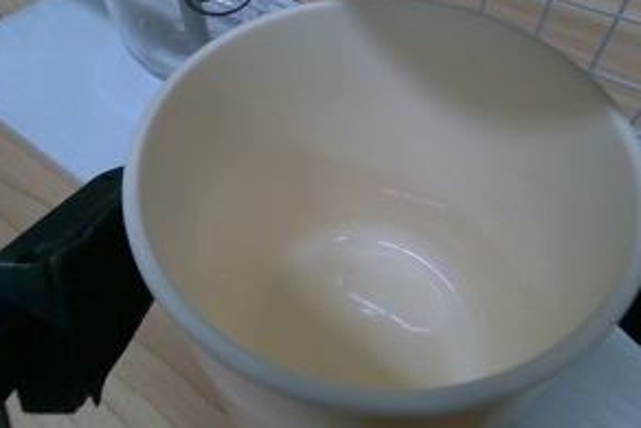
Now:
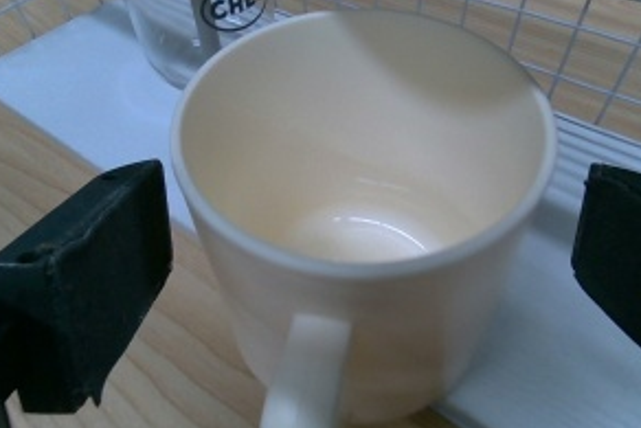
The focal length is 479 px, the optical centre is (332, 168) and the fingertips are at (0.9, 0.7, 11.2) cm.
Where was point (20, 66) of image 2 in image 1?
out of view
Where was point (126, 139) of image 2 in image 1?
[99, 137]
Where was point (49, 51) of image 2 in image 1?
[17, 34]
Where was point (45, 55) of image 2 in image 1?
[12, 39]
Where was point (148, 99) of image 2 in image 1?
[125, 91]
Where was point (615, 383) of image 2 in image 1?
out of view
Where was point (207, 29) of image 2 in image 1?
[191, 13]
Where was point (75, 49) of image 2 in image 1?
[48, 32]
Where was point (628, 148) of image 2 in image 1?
out of view
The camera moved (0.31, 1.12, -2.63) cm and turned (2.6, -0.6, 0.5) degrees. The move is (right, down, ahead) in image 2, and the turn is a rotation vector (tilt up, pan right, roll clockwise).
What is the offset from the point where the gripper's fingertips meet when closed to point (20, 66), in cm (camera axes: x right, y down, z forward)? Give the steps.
In image 1: out of view, so can't triangulate
Estimated depth ≈ 27.5 cm
Right of the camera ≈ -18.1 cm
Down from the camera ≈ -5.9 cm
From the fingertips = (right, down, depth) - fingertips = (-18.1, -5.9, 27.5) - (0.9, 0.7, 11.2) = (-19.0, -6.6, 16.3) cm
Between the fingers? no
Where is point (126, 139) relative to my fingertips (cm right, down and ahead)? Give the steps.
In image 1: (99, 137)
Lens distortion: small
Without the rotation = (99, 137) rotated by (-2.6, 0.6, -0.5) degrees = (105, 161)
Disparity in y = 161 - 139 = 22 px
Pixels from centre = 161 - 168 = -7 px
Depth = (focal length * move down - pixels from centre * move ahead) / disparity = (479 * 1.12 - (-7) * (-2.63)) / 22 = (536.48 - 18.41) / 22 = 518.07 / 22 = 23.5 cm
Right of the camera = (x - centre x) * depth / focal length = (126 - 332) * 23.5 / 479 = -10.1 cm
Down from the camera = (y - centre y) * depth / focal length = (139 - 168) * 23.5 / 479 = -1.4 cm
From the fingertips = (right, down, depth) - fingertips = (-10.1, -1.4, 23.5) - (0.9, 0.7, 11.2) = (-11.0, -2.1, 12.3) cm
Between the fingers? no
